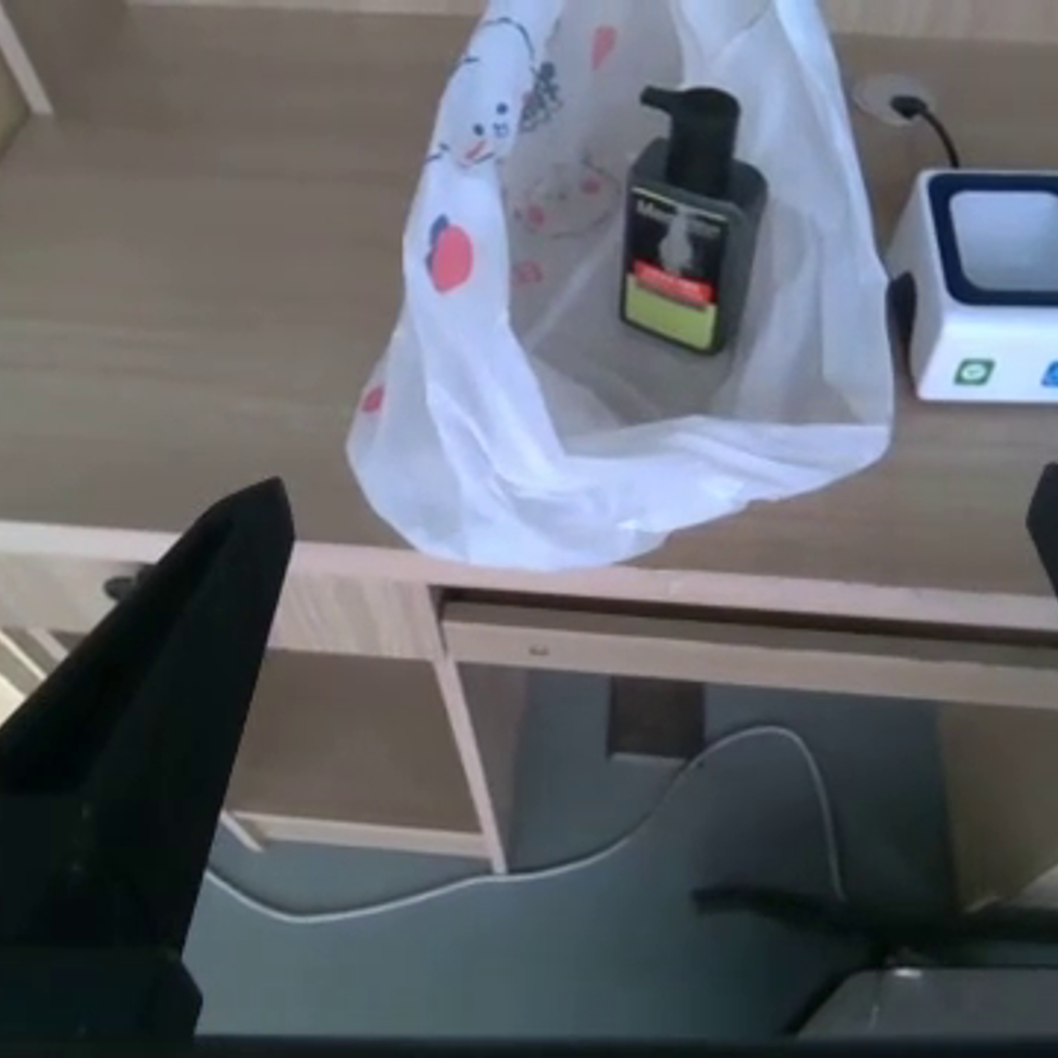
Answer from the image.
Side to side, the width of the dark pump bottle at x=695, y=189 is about 63 mm.
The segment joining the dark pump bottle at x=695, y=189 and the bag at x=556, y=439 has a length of 175 mm.
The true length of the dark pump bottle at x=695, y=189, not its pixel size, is 130 mm.
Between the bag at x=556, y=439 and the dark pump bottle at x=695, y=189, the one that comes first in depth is the bag.
